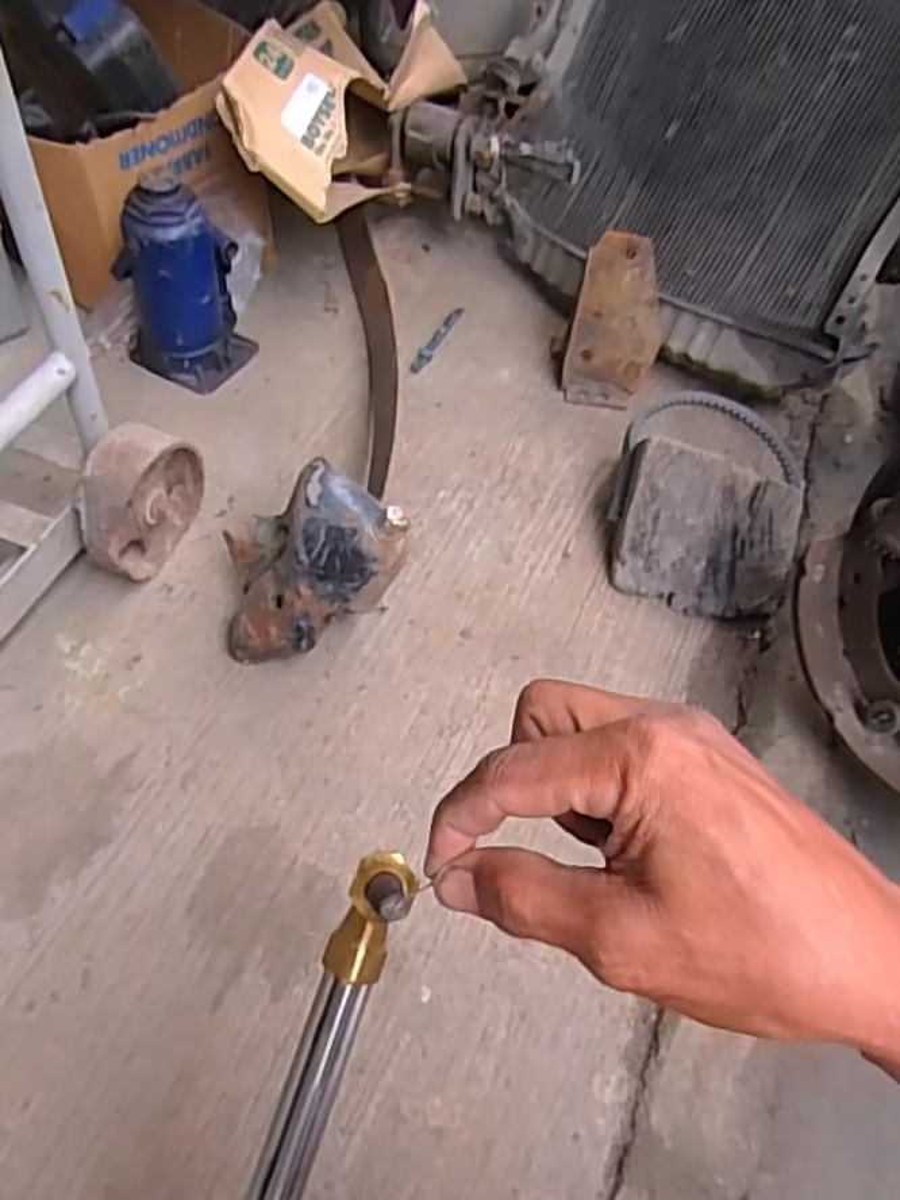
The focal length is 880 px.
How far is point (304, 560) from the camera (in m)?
0.74
